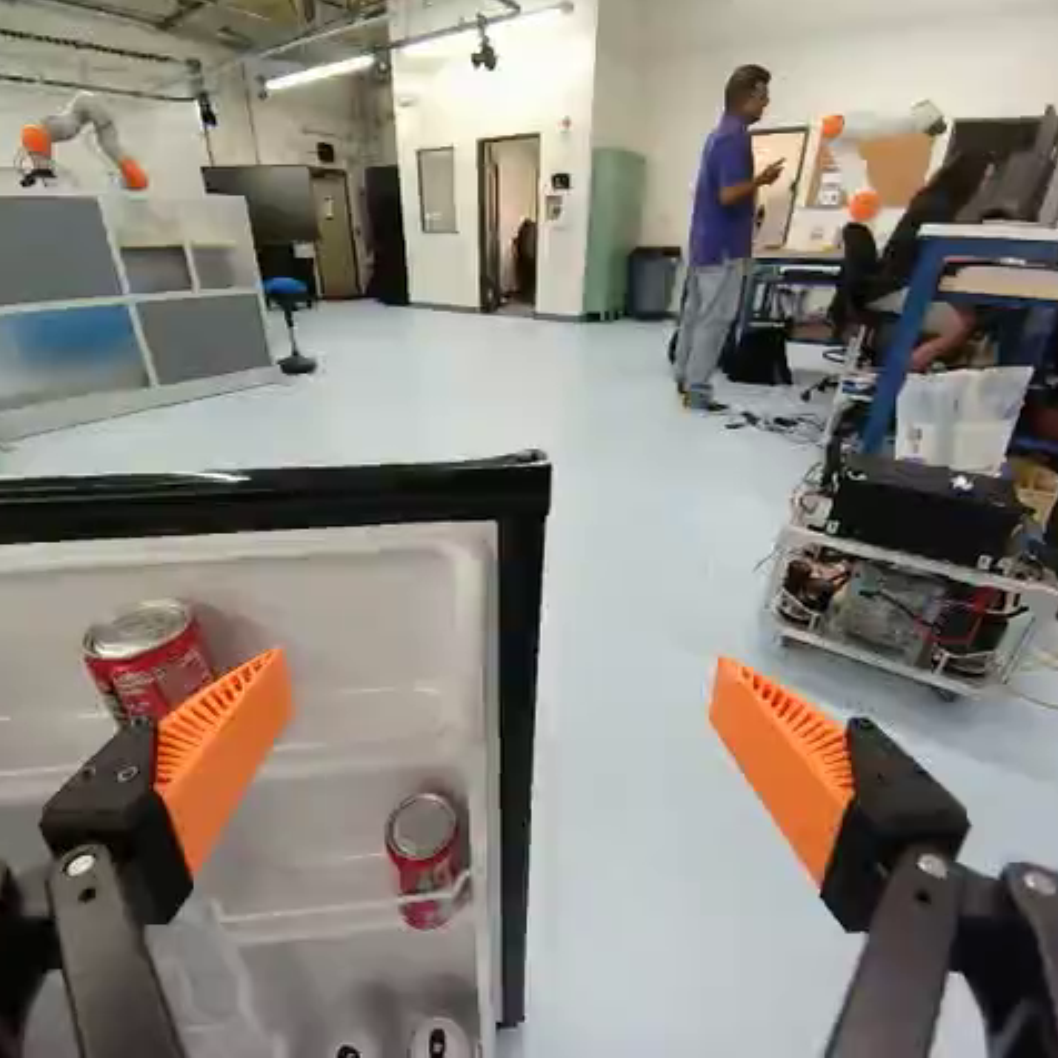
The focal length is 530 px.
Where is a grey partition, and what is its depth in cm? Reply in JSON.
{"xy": [21, 325], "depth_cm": 283.0}
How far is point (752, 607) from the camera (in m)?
1.575
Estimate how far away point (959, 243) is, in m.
1.521
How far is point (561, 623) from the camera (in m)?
1.511
